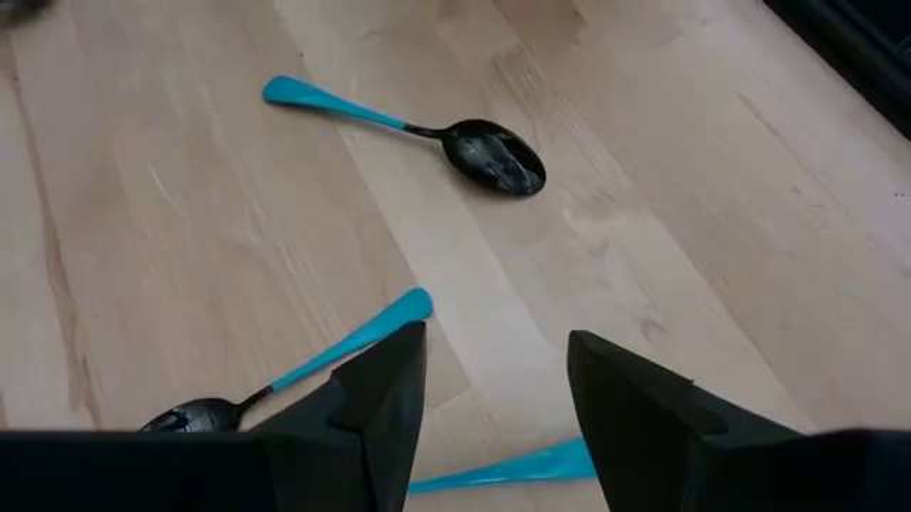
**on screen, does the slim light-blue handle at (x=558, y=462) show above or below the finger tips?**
Below.

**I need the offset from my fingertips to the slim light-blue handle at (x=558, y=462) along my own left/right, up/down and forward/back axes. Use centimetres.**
right by 3.8, down by 11.4, forward by 7.7

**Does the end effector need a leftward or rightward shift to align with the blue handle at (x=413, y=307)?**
left

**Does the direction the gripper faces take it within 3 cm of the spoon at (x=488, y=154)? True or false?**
True.

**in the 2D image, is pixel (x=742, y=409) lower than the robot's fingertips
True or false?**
True.

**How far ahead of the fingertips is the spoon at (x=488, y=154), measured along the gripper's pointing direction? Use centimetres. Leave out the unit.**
18.3

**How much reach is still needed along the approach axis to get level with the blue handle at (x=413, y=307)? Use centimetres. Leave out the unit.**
13.4

